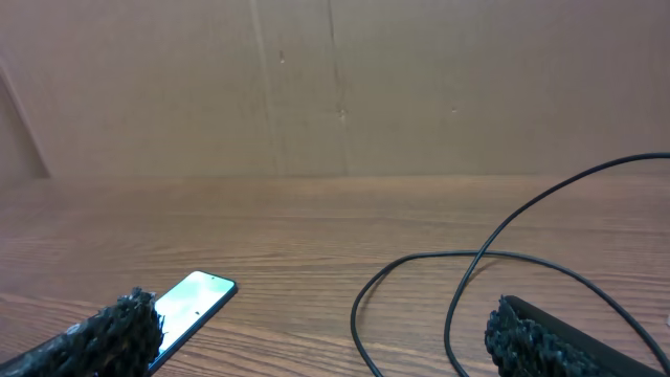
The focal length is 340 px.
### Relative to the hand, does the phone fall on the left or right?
Left!

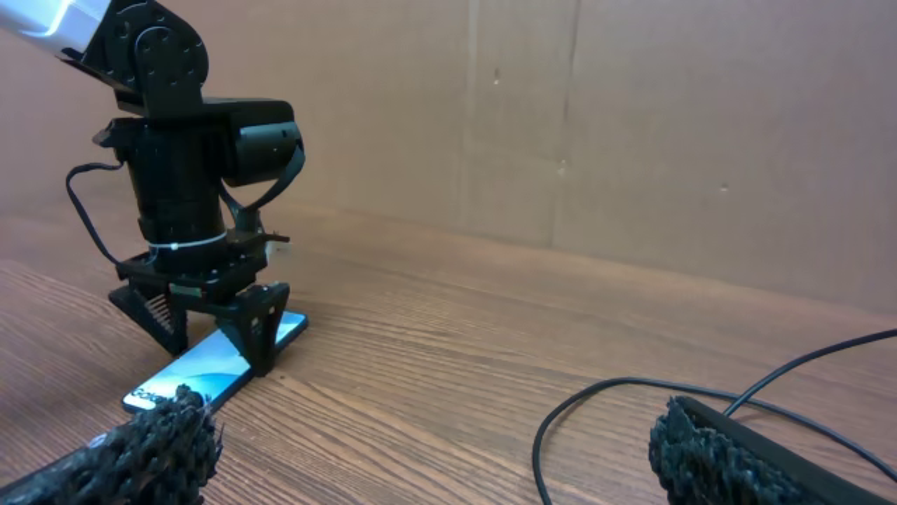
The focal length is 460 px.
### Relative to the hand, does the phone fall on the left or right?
Left!

